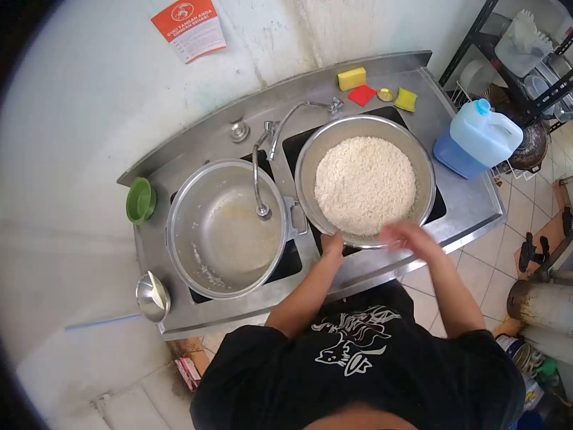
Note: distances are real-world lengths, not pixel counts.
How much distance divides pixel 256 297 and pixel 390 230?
0.459 metres

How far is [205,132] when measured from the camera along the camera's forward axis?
0.832 meters

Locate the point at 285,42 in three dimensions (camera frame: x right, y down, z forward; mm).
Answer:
(-28, -542, 538)

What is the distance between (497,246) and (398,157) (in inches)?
55.73

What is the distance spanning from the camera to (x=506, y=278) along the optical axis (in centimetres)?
109.0

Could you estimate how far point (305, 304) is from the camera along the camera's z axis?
0.469m

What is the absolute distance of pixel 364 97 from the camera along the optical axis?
0.729 metres

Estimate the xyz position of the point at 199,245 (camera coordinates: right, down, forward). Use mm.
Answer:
(-397, 130, 934)

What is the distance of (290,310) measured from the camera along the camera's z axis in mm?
455

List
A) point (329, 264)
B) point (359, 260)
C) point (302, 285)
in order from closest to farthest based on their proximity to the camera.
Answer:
point (302, 285) < point (329, 264) < point (359, 260)

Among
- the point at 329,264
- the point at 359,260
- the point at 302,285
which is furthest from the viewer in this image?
the point at 359,260

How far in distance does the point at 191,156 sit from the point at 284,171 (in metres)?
0.430

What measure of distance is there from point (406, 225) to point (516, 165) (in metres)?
0.754

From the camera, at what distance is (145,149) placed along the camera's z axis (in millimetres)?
746

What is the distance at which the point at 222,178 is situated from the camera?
2.916ft

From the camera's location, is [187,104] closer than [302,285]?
No

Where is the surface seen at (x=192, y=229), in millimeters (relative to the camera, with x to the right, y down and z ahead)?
(-407, 60, 890)

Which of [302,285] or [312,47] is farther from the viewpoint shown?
[312,47]

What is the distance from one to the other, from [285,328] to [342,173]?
56.5 cm

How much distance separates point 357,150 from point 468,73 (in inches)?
25.74

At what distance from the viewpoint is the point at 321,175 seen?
80.3cm

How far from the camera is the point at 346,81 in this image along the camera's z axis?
2.302ft

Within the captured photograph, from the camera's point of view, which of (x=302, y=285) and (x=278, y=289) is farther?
(x=278, y=289)
